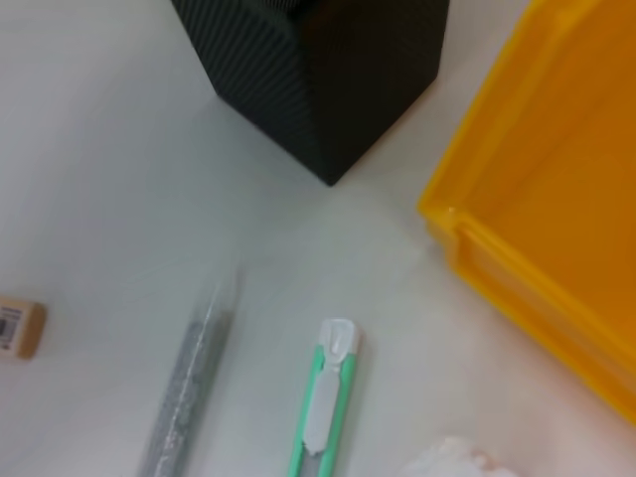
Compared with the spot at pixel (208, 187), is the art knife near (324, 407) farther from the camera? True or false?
false
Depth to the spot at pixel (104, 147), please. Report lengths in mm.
~272mm
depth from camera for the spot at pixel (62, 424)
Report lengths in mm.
~235mm
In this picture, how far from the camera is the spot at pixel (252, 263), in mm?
~249mm
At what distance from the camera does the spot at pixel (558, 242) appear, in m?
~0.24m
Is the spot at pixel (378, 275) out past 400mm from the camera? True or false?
false
